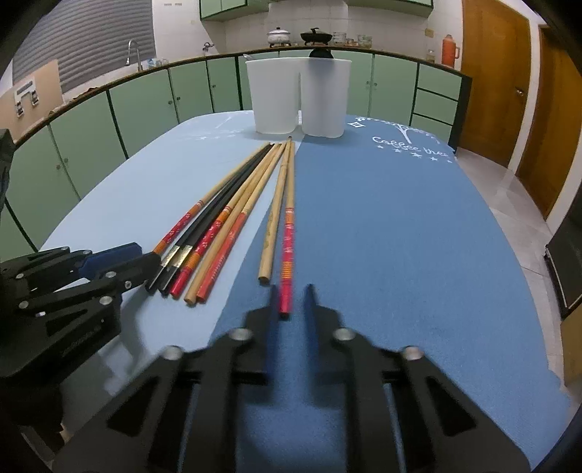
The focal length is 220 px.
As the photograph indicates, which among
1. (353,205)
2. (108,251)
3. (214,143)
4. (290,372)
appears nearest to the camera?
(290,372)

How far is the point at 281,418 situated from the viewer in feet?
0.259

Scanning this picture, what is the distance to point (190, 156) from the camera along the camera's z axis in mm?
280

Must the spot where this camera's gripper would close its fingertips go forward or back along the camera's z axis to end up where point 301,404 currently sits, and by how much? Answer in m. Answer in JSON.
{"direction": "back", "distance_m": 0.045}

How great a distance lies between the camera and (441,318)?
0.360 feet

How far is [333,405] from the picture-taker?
8.3 centimetres

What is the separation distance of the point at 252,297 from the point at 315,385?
6.3cm

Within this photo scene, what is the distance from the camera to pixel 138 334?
10.7 cm

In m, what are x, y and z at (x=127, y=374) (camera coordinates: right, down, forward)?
(-0.097, 0.081, 0.086)

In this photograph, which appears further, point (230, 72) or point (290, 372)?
point (230, 72)

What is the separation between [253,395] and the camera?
88 mm

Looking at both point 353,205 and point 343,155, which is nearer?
point 353,205

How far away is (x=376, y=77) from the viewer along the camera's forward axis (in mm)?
1358

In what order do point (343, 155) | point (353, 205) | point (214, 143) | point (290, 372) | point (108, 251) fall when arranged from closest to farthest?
point (290, 372)
point (108, 251)
point (353, 205)
point (343, 155)
point (214, 143)

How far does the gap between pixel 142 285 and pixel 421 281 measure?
0.194 m

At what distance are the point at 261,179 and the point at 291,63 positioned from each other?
181 millimetres

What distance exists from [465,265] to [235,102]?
2.381 meters

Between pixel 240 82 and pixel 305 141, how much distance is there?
2166 mm

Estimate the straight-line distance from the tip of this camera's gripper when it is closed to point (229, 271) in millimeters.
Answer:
46

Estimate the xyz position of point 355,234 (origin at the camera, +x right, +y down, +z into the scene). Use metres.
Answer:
(0.048, -0.002, 0.163)

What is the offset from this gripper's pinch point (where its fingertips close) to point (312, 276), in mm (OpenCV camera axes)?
(12, -12, 9)

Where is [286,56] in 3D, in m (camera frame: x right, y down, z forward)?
(-0.048, -1.614, 1.500)

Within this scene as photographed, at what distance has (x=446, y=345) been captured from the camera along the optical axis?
9.7 centimetres

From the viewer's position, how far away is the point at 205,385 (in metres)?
0.052

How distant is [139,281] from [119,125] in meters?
1.506

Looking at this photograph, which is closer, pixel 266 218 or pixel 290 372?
pixel 290 372

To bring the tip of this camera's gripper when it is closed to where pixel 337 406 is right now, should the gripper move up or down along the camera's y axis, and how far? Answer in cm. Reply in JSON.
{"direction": "down", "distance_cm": 4.4}
